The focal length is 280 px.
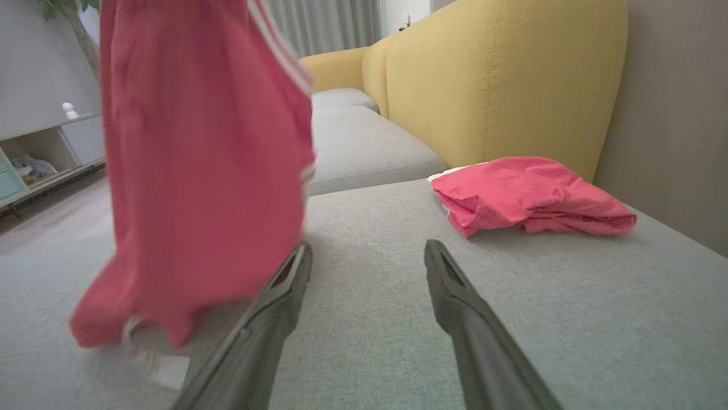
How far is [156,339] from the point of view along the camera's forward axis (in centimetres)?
22.4

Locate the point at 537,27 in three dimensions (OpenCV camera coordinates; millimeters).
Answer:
(305, -352, 477)

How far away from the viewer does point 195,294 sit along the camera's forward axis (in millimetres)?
205

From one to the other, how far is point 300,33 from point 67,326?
3.638 metres

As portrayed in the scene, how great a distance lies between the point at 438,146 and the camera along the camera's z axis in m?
0.779

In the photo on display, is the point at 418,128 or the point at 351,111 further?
the point at 351,111

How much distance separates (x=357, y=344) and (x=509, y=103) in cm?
54.8

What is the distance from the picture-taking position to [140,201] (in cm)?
16.7

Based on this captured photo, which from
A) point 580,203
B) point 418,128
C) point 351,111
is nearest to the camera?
point 580,203

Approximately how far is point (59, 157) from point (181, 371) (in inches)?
115.81

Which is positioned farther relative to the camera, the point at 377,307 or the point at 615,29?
the point at 615,29

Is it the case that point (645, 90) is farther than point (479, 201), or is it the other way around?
point (645, 90)

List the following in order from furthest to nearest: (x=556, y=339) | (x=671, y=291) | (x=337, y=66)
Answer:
(x=337, y=66) > (x=671, y=291) > (x=556, y=339)

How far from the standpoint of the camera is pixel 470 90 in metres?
0.573

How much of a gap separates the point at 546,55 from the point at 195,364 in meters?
0.680

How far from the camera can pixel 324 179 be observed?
643 millimetres

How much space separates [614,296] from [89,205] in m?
2.510

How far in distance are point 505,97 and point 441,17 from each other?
34.8 cm

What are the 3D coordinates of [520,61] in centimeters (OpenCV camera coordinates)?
(28.5, -30.2, 50.2)

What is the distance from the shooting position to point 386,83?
1.553 m

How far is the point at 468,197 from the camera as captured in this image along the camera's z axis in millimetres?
287

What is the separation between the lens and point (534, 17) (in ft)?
1.553

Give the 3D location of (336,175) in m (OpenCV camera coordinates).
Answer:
(-0.064, -0.119, 0.646)
